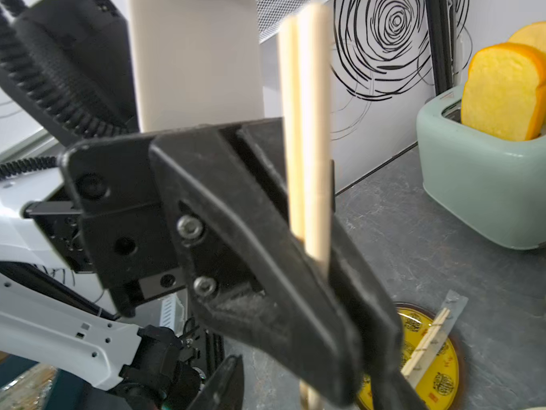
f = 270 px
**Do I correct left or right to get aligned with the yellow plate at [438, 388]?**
right

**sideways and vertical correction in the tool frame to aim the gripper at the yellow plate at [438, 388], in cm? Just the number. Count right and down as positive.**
(15.6, 23.0)

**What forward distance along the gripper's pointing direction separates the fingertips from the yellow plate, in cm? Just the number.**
13.8

